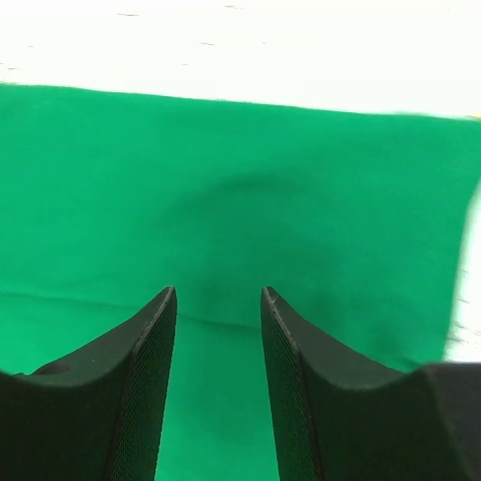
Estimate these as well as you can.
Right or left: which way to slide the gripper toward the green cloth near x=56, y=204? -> left
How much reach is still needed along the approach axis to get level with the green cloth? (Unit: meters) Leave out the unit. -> 0.065
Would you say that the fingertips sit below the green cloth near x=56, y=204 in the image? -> yes
